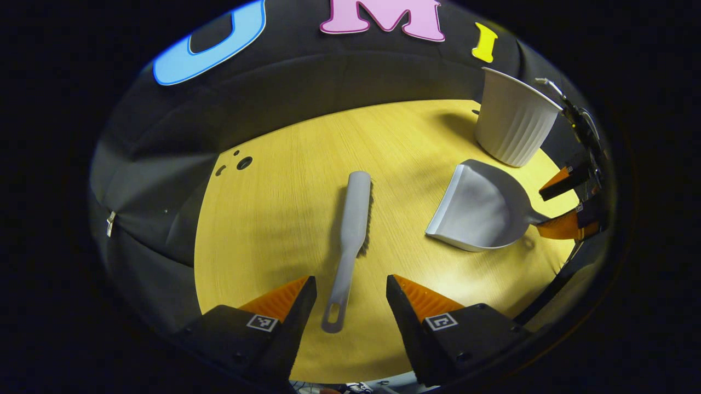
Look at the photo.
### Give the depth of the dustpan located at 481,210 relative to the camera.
260 mm

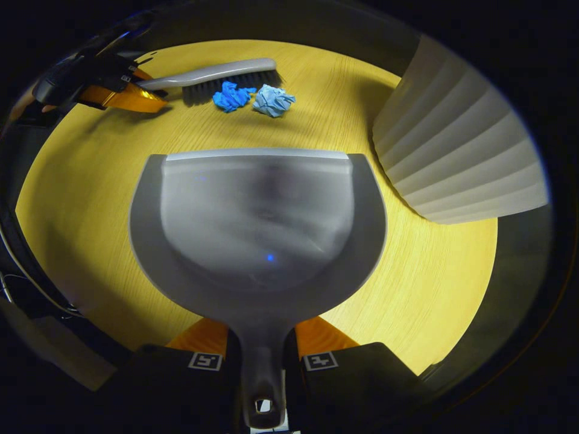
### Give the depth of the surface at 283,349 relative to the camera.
78 mm

